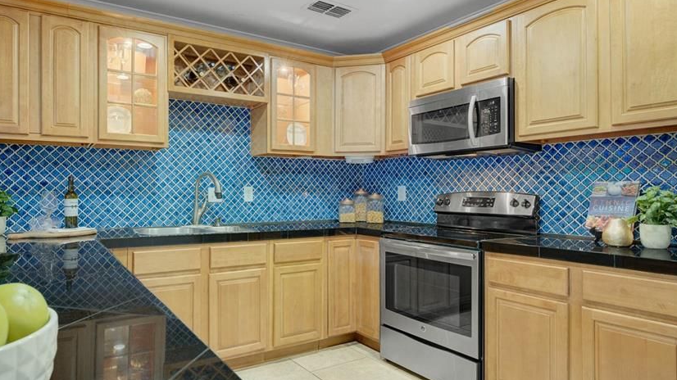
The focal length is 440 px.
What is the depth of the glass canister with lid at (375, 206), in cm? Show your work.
Endpoints: (375, 192), (375, 223)
True size ~ 27.2 cm
Size in the image = 223 - 192 = 31 px
Depth = focal length * true size / size in the image = 440 * 27.2 / 31 = 386.1 cm
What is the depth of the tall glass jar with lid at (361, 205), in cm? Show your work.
Endpoints: (361, 188), (359, 222)
True size ~ 30.1 cm
Size in the image = sqrt((361 - 359)**2 + (222 - 188)**2) = 34 px
Depth = focal length * true size / size in the image = 440 * 30.1 / 34 = 389.5 cm
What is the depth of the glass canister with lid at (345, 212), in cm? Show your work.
Endpoints: (347, 197), (347, 223)
True size ~ 22.2 cm
Size in the image = 223 - 197 = 26 px
Depth = focal length * true size / size in the image = 440 * 22.2 / 26 = 375.7 cm
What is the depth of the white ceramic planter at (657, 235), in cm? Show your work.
Endpoints: (639, 236), (671, 236)
True size ~ 15.2 cm
Size in the image = 671 - 639 = 32 px
Depth = focal length * true size / size in the image = 440 * 15.2 / 32 = 209.0 cm
